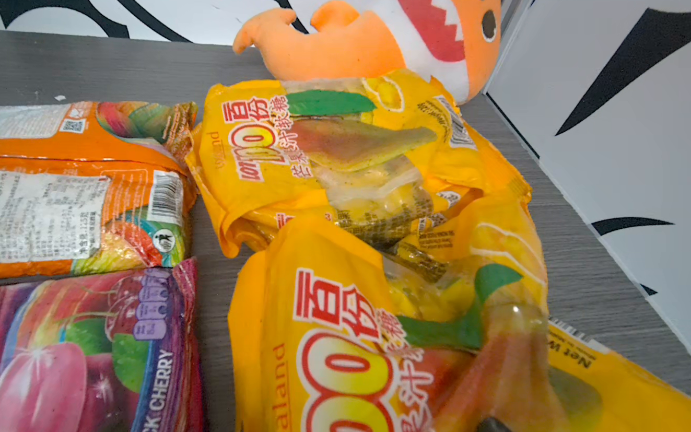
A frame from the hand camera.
The depth of the point at (570, 284) is 239 millimeters.
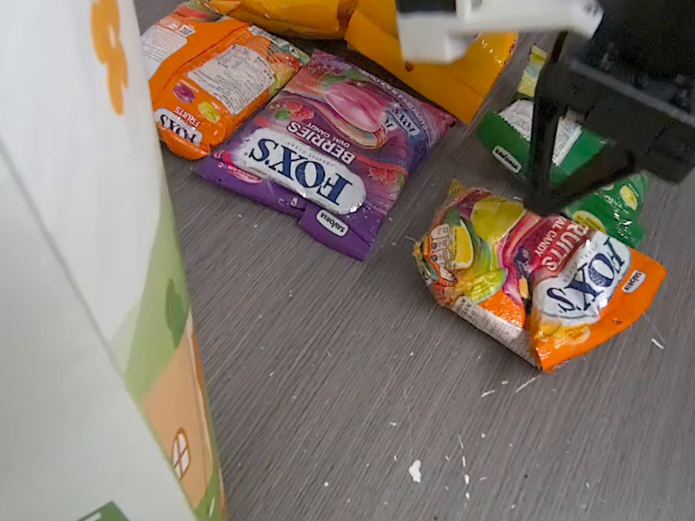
The depth of the point at (105, 255) is 102 millimeters.
